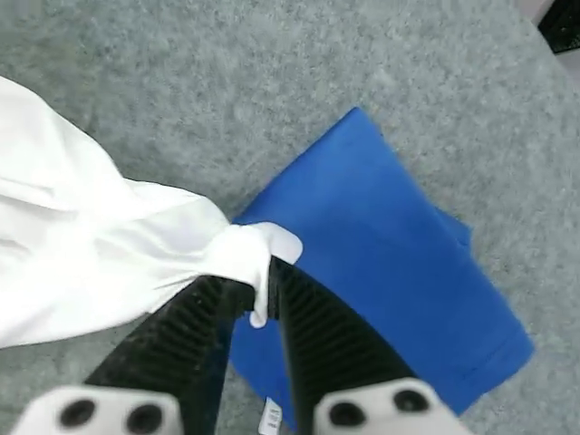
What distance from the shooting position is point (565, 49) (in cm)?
92.5

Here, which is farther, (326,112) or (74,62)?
(326,112)

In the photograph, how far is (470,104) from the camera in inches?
11.17

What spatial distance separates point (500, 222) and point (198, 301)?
264 millimetres

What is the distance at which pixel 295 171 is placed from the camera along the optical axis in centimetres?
23.8

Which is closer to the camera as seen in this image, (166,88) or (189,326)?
(189,326)

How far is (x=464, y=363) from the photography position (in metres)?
0.24

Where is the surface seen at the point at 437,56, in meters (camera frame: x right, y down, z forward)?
(0.100, -0.103, 0.273)

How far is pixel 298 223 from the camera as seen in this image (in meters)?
0.23

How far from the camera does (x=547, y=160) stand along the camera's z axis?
30.7cm

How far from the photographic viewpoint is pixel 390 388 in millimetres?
79

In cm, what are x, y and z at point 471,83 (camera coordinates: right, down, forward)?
(12.7, -8.8, 28.2)

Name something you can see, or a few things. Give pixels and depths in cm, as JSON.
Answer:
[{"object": "folded blue shirt", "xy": [381, 245], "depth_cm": 24.0}]

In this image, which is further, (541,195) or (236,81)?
(541,195)

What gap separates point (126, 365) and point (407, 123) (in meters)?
0.24

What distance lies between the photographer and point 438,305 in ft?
0.80

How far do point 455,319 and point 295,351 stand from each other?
0.18 meters
